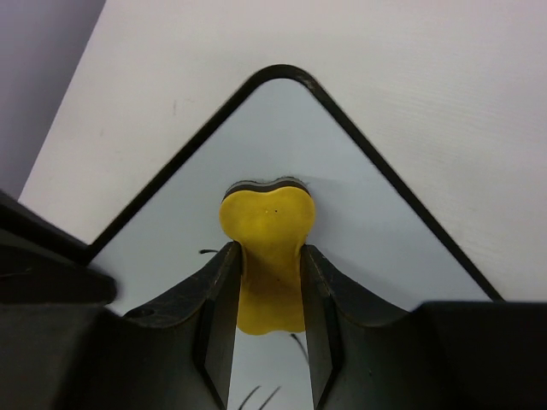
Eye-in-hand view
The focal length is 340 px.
[request] depth from camera for the spot at (512, 277)
(Unit: millimeters) Just the number.
[reply] 216
[request] Depth to the spot at (72, 287), please. (Unit: millimeters) Just the number.
[reply] 148
[request] Distance of the spot at (210, 358) from the lens, in millimeters? Just the number.
[reply] 70
[request] depth from camera for the spot at (173, 295)
(Unit: millimeters) Just the number.
[reply] 87
[request] Which of the spot at (521, 248) and the spot at (35, 43) is at the greater distance from the camera?
[reply] spot at (35, 43)
